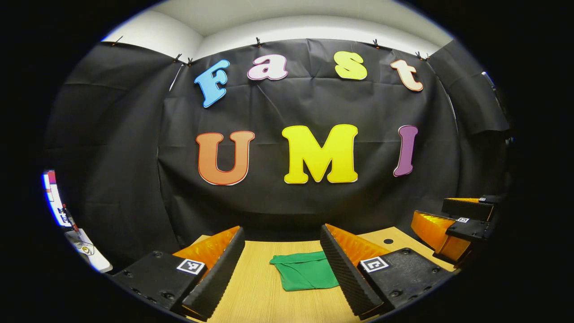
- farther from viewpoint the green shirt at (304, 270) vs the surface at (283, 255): the surface at (283, 255)
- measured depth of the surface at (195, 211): 616 mm
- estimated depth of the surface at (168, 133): 583 mm
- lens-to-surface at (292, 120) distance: 603 mm
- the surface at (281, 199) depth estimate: 631 mm
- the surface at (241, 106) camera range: 605 mm
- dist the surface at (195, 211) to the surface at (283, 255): 510 mm
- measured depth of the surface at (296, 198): 634 mm
